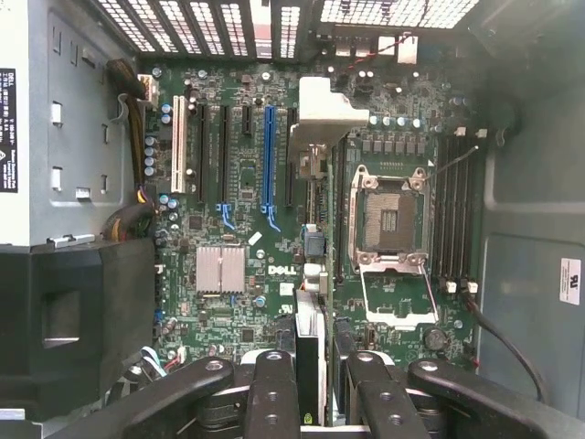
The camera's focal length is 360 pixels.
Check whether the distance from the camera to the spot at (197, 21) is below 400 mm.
Yes.

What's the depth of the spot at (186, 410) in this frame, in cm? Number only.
9

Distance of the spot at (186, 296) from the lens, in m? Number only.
0.34

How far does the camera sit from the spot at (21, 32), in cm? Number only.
19

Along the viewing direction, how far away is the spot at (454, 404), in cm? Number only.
9

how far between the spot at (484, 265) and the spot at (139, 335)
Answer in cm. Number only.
31

